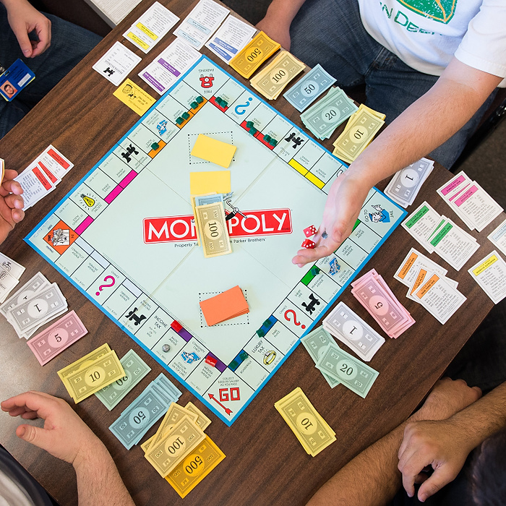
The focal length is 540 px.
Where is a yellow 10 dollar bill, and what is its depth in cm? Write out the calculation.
Position in the image: (305, 422)
Edge pixels: (285, 395), (324, 448)
Apparent size = √((324 - 285)² + (448 - 395)²) = 66 px
Real size ≈ 10.9 cm
Depth = focal length × real size / apparent size = 540 × 10.9 / 66 = 89.2 cm
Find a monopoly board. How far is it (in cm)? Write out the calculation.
Position in the image: (167, 259)
Edge pixels: (141, 120), (282, 363)
Apparent size = √((282 - 141)² + (363 - 120)²) = 281 px
Real size ≈ 50.8 cm
Depth = focal length × real size / apparent size = 540 × 50.8 / 281 = 97.6 cm
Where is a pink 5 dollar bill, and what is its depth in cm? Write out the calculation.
Position in the image: (57, 337)
Edge pixels: (34, 354), (81, 321)
Apparent size = √((81 - 34)² + (354 - 321)²) = 57 px
Real size ≈ 10.0 cm
Depth = focal length × real size / apparent size = 540 × 10.0 / 57 = 94.7 cm
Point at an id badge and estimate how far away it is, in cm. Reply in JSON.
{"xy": [13, 80], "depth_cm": 118.8}
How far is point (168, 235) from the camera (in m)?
0.976
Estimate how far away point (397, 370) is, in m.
0.933
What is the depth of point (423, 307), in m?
0.957
